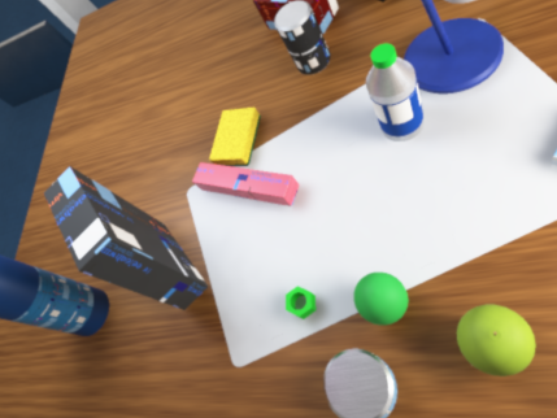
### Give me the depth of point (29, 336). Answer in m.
0.818 meters

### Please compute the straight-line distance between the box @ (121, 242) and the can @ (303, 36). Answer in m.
0.452 meters

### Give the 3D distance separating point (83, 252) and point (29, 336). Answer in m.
0.437 meters

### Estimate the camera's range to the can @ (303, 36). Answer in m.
0.717 meters

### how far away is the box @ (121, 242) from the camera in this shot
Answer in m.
0.531 meters

